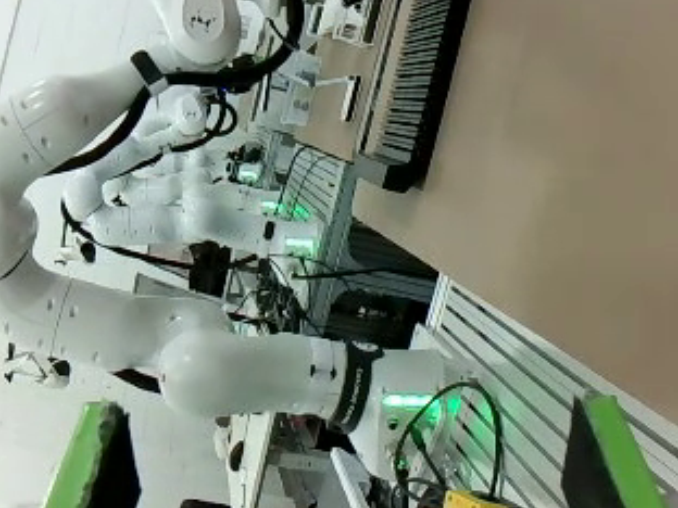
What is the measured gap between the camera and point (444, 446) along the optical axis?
1024 mm

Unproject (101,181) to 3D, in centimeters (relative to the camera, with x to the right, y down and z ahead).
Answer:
(-66.4, -19.8, 210.8)

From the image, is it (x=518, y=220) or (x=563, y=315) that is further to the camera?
(x=518, y=220)

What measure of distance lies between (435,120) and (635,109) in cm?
41.5

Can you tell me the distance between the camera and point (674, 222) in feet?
1.43

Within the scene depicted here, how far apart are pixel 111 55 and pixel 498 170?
487.1 centimetres

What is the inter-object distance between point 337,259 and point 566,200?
1.62 metres

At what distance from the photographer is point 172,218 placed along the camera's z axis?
2199mm

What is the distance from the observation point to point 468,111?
2.677 ft

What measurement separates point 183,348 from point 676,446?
62.0cm

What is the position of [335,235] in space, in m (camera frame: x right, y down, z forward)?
(-0.009, -0.051, 2.172)

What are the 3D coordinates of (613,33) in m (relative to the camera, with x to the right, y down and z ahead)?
(0.206, -0.162, 0.544)

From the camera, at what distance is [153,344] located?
3.316 ft

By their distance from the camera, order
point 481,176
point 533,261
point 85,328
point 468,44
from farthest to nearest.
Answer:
point 85,328 > point 468,44 > point 481,176 > point 533,261

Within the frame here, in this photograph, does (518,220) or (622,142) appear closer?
(622,142)

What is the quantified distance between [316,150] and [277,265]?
543 millimetres

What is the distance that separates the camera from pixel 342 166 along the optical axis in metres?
2.17

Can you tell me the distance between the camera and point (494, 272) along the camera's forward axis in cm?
67.6

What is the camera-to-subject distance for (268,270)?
7.859 feet

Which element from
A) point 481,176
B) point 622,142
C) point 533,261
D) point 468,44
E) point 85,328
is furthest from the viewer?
point 85,328

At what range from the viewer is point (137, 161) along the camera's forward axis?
7.256 feet

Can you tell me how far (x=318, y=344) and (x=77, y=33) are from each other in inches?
181.20

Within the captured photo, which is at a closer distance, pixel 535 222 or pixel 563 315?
pixel 563 315
